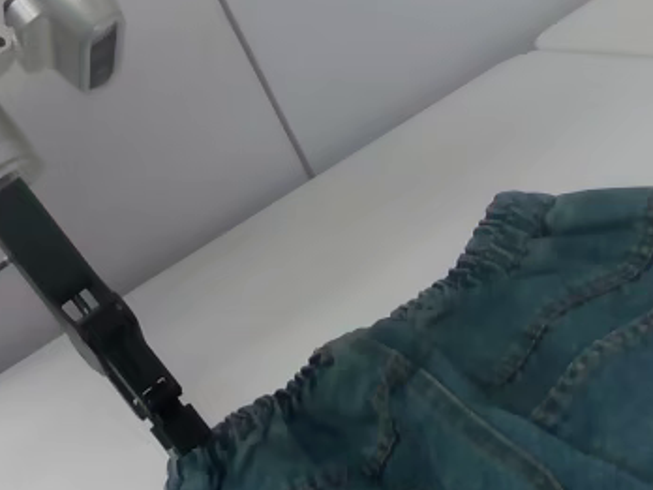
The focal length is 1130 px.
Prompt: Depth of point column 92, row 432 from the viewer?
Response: The depth is 665 millimetres.

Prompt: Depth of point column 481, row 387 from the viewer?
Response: The depth is 472 millimetres.

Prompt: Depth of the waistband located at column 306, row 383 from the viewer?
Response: The depth is 520 millimetres.

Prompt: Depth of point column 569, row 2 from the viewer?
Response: The depth is 942 millimetres.

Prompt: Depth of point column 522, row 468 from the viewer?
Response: The depth is 392 millimetres.

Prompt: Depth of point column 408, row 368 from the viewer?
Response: The depth is 481 millimetres.

